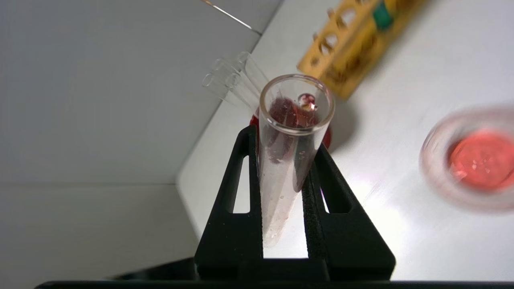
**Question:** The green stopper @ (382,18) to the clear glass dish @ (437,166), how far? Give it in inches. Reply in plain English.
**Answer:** distance from the green stopper @ (382,18) to the clear glass dish @ (437,166) is roughly 6.9 inches

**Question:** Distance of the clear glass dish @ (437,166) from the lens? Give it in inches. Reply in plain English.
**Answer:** From the viewpoint of this photo, the clear glass dish @ (437,166) is 10.5 inches away.

